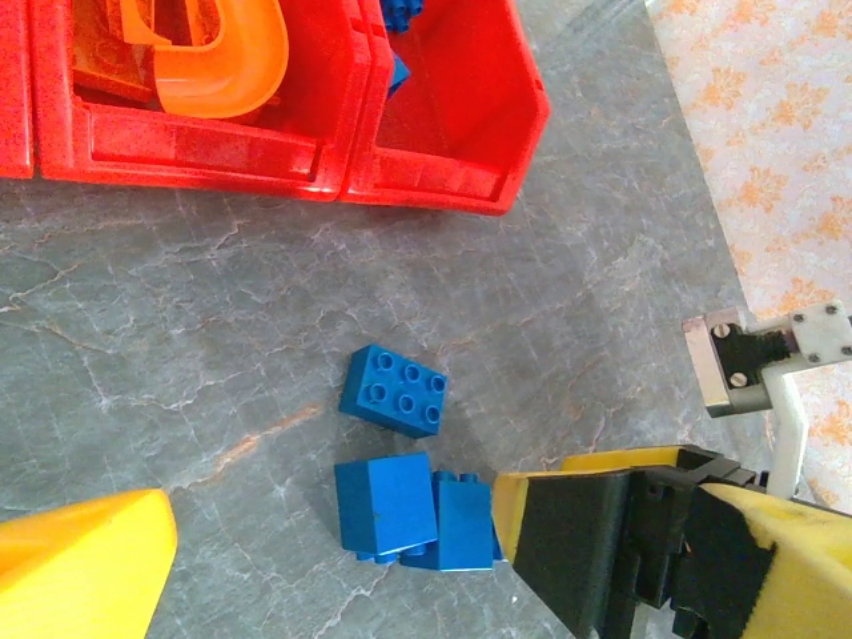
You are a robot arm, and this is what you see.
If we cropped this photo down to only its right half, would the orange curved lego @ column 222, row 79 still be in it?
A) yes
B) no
B)
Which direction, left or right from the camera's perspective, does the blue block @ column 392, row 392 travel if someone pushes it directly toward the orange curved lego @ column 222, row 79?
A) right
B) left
B)
